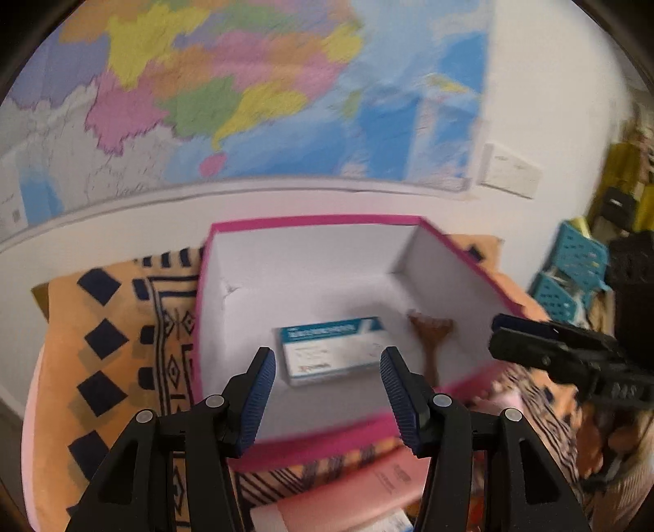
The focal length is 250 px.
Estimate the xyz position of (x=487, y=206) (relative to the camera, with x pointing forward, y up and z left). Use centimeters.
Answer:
(43.2, 17.1, -33.7)

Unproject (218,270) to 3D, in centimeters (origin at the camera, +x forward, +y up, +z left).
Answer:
(29.1, 2.2, 13.5)

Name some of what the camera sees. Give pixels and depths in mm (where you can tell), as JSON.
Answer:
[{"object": "pink-rimmed white box", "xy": [319, 425]}, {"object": "brown wooden back scratcher", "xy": [431, 339], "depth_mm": 290}]

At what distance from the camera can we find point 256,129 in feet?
0.81

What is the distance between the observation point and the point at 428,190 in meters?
0.37

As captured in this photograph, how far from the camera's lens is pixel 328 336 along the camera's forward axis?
0.27 m

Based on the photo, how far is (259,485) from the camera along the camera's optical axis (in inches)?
6.34

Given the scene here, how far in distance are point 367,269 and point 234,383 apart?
12.42 inches

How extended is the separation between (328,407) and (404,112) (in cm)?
37.8

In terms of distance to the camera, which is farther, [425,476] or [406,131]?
[406,131]

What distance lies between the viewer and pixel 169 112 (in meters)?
0.19

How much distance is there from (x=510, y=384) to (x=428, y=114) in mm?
398

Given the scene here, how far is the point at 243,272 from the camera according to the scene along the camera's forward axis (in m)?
0.32

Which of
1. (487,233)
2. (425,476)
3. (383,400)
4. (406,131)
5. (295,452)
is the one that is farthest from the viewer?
(487,233)

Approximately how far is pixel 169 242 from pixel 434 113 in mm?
425

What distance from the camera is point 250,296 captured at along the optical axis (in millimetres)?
326

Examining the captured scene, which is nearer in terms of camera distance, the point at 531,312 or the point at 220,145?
the point at 220,145

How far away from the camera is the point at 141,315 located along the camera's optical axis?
27.2 centimetres
